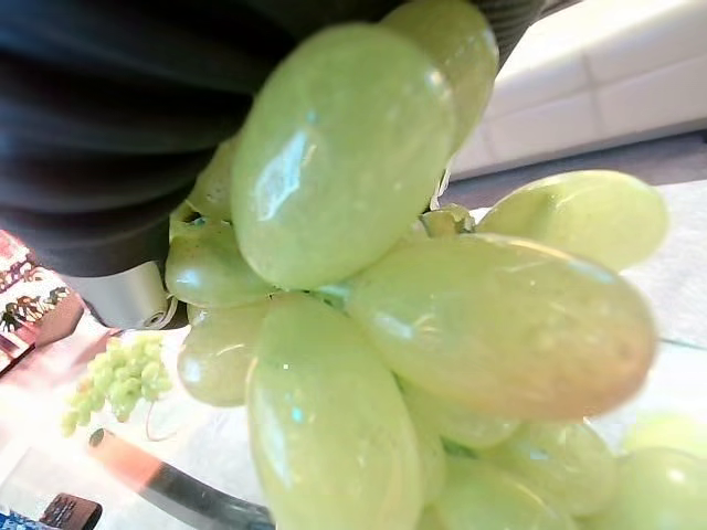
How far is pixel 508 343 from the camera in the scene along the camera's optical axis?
0.054 metres

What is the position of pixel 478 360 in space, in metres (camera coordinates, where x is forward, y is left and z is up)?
(0.055, -0.023, -0.012)

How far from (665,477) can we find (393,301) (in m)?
0.076

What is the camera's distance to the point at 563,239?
65 millimetres

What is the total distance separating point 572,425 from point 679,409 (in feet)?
0.635

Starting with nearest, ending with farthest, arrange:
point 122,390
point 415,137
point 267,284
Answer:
point 415,137
point 267,284
point 122,390

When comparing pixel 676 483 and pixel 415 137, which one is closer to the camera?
pixel 415 137

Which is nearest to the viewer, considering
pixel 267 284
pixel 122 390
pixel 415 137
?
pixel 415 137

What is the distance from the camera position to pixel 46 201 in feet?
0.190

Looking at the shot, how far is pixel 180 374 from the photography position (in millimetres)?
86

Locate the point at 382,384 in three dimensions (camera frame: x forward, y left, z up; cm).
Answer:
(6.1, -0.8, -1.8)

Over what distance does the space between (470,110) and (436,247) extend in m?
0.026

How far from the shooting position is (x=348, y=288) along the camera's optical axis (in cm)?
6.7

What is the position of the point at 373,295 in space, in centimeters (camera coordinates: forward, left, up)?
(6.3, -0.7, -0.2)

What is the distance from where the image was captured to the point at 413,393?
65 mm

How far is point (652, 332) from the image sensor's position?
0.060 meters

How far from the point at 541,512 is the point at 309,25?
93mm

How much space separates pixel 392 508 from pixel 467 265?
41 mm

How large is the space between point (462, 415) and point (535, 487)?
2.1 cm

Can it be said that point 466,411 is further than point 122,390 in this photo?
No

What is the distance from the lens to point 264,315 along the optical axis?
77mm

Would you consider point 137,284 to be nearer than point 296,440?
No

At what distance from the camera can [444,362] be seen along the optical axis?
5.7 centimetres
